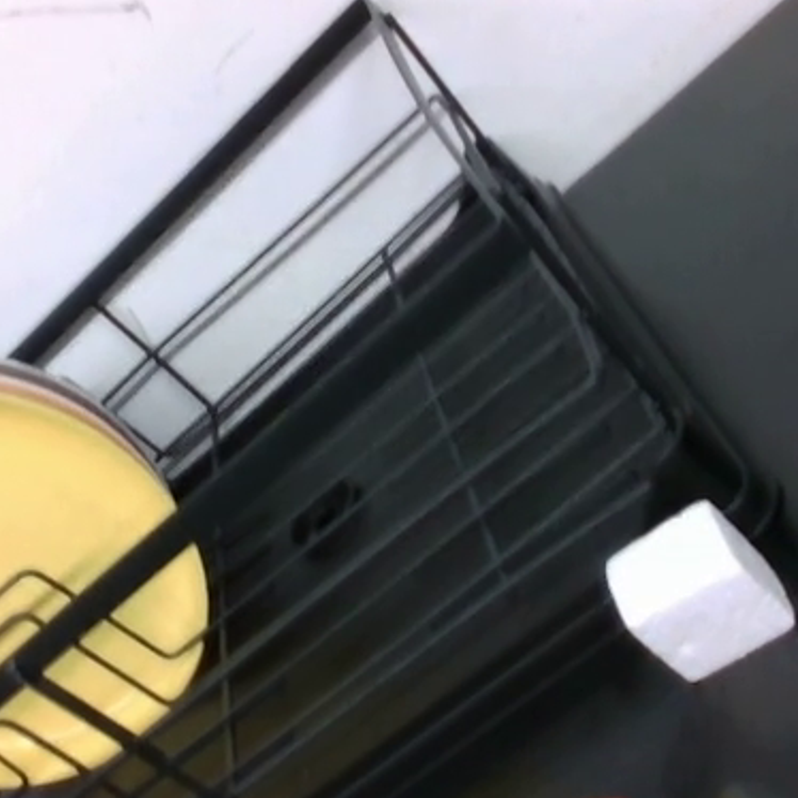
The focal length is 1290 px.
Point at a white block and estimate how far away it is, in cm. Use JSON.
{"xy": [700, 596], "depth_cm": 36.5}
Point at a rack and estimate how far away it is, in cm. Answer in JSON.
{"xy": [410, 479], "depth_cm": 53.1}
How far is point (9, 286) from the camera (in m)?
0.649
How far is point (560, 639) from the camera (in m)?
0.426
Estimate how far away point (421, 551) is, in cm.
49.1
